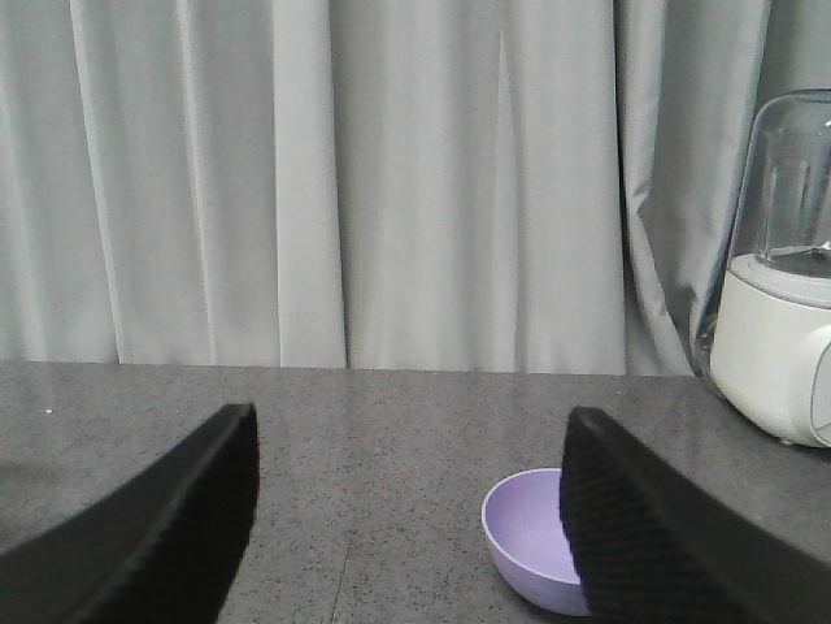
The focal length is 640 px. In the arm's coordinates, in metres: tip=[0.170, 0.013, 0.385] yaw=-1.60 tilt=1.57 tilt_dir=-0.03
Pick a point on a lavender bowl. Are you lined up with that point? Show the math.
Lavender bowl: pixel (529, 549)
Spot straight below the gripper: below the image
Error right in the image ≈ 0.107 m
Error up in the image ≈ 0.307 m
Image right, in the arm's axes = (cos(yaw), sin(yaw)) = (cos(-1.60), sin(-1.60)) = (-0.029, -1.000)
Image up, in the arm's axes = (-sin(yaw), cos(yaw)) = (1.000, -0.029)
Move = error right × image right + error up × image up = 0.107 × (-0.029, -1.000) + 0.307 × (1.000, -0.029) = (0.304, -0.116) m
New position = tip + move = (0.170, 0.013) + (0.304, -0.116) = (0.474, -0.103) m
Length of the move = √(0.304² + (-0.116)²) = 0.325 m
Lined up (within 0.02 m)? 0.325 ≥ 0.02, so no
